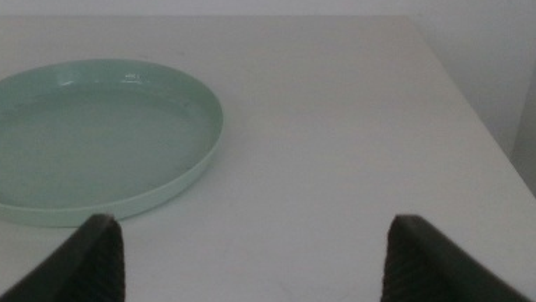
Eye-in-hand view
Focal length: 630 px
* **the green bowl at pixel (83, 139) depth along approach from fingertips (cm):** 30.6
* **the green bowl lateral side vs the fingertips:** left
